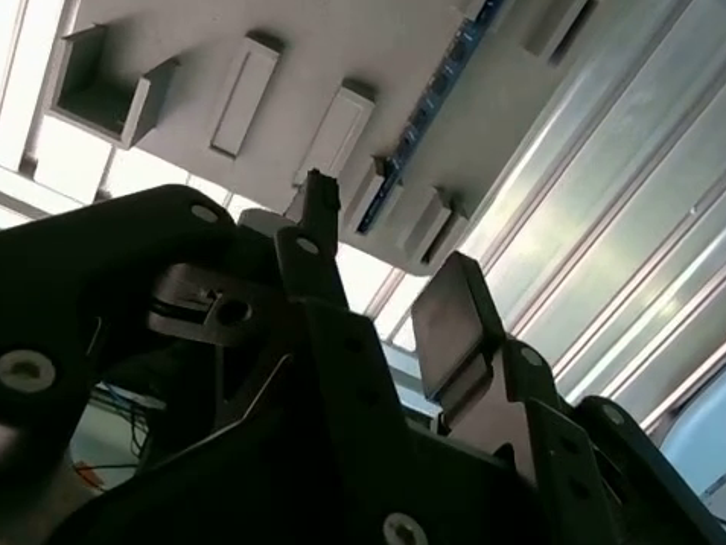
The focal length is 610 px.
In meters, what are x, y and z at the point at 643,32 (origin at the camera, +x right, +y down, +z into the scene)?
(0.126, -0.108, 0.277)

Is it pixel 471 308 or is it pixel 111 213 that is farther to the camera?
pixel 471 308

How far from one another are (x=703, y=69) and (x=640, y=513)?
251 millimetres

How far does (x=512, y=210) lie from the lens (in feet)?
1.05

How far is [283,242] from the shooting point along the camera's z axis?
0.386ft

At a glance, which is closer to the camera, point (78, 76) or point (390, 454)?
point (390, 454)

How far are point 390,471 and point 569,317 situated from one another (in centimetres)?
30.3

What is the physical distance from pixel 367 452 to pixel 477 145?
0.795 feet

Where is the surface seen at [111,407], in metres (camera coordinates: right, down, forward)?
(-0.527, 0.283, 1.237)

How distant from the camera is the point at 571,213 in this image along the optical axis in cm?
32.1

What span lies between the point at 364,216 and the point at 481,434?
18.9 cm

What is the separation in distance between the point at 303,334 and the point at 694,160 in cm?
28.6

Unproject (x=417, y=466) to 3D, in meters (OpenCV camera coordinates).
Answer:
(0.007, 0.025, 0.076)

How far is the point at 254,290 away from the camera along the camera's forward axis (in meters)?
0.10

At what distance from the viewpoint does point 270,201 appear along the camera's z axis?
307mm

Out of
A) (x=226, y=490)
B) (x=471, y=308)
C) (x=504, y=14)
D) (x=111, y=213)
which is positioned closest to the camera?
(x=226, y=490)

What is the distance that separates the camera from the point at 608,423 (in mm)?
120

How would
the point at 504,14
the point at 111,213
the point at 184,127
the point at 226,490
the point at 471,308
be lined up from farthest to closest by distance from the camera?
the point at 184,127, the point at 504,14, the point at 471,308, the point at 111,213, the point at 226,490

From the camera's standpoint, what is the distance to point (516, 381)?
0.12 metres

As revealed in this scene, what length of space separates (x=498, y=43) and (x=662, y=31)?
0.247ft

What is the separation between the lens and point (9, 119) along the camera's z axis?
0.961 ft

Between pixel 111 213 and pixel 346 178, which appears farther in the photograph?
pixel 346 178

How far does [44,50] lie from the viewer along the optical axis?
277 mm
